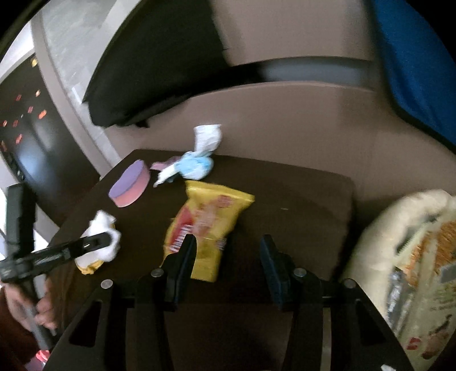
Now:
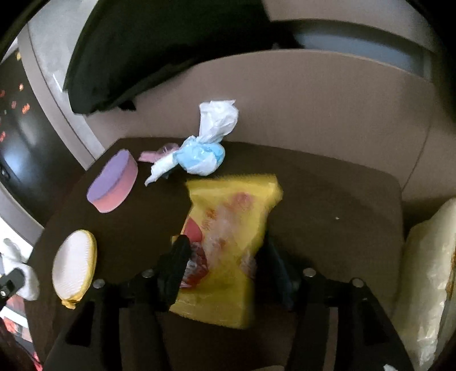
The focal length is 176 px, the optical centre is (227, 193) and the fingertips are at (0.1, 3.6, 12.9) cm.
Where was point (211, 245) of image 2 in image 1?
[199, 227]
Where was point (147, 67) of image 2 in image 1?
[156, 97]
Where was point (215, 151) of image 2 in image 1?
[205, 162]
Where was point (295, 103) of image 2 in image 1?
[260, 124]
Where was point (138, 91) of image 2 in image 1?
[150, 115]
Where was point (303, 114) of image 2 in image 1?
[266, 132]
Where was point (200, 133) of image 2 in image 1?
[194, 149]
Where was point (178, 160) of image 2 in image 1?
[178, 168]
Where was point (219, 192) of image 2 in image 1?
[207, 192]
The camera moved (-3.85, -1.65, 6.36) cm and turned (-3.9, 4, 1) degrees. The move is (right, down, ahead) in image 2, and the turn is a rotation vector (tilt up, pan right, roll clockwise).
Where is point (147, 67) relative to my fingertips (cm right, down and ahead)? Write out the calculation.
In image 1: (156, 97)
Lens distortion: too large to triangulate
Depth ≈ 16.2 cm
Right of the camera ≈ -10.1 cm
Down from the camera ≈ -15.9 cm
Offset = (right, down, depth) - fingertips = (-10.1, -15.9, 16.2) - (0.1, 3.6, 12.9) = (-10.2, -19.5, 3.3) cm
Between the fingers? no
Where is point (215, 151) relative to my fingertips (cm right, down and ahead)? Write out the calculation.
In image 1: (205, 162)
Lens distortion: small
Corrected for the turn = (205, 162) rotated by (3.9, -4, -1) degrees = (191, 150)
Parallax in x = 191 - 215 = -24 px
Pixels from centre = 191 - 227 = -36 px
Depth = (focal length · move right - pixels from centre · move ahead) / parallax = (176 · (-3.85) - (-36) · 6.36) / (-24) = (-677.6 - (-228.96)) / (-24) = -448.64 / (-24) = 18.7 cm
Right of the camera = (x - centre x) · depth / focal length = (215 - 227) · 18.7 / 176 = -1.3 cm
Down from the camera = (y - centre y) · depth / focal length = (151 - 193) · 18.7 / 176 = -4.5 cm
Offset = (right, down, depth) - fingertips = (-1.3, -4.5, 18.7) - (0.1, 3.6, 12.9) = (-1.4, -8.1, 5.8) cm
Between the fingers? no
